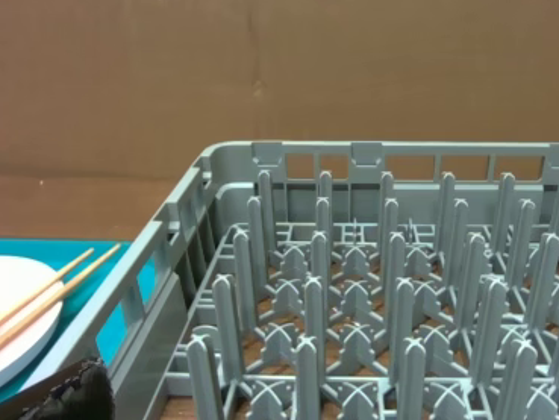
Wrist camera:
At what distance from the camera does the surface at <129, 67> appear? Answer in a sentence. I'd estimate 61 centimeters.
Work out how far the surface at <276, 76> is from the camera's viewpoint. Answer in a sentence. Its depth is about 58 centimeters.
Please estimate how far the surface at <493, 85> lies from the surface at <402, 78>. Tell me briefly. Looks like 11 centimeters.
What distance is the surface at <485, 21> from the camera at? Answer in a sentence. It's 51 centimeters away.
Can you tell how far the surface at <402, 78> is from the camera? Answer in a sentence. The surface at <402, 78> sits about 56 centimeters away.
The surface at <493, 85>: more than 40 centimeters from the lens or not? yes
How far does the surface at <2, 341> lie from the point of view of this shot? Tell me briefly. Approximately 35 centimeters.
